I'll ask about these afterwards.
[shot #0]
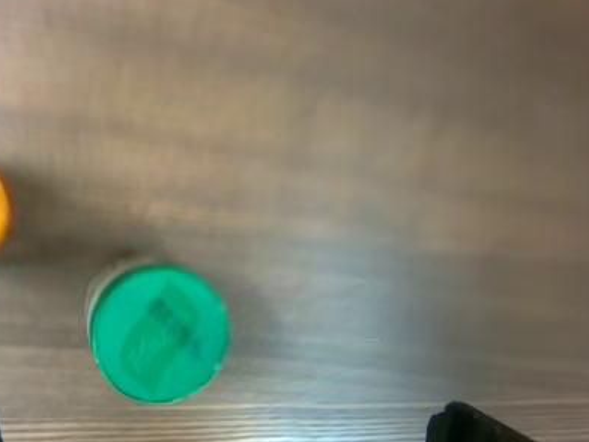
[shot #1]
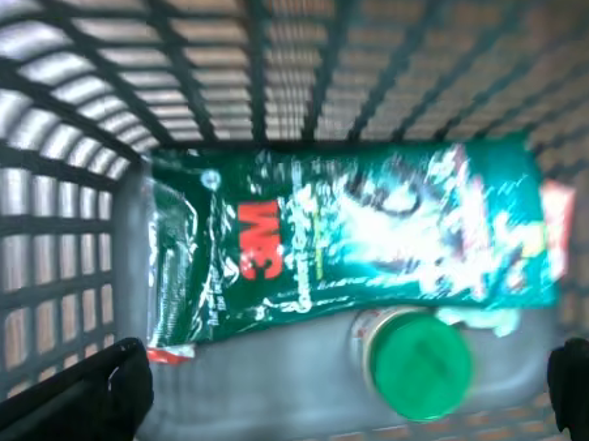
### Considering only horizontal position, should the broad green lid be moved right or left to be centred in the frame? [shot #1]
left

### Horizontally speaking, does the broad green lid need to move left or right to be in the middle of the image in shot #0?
right

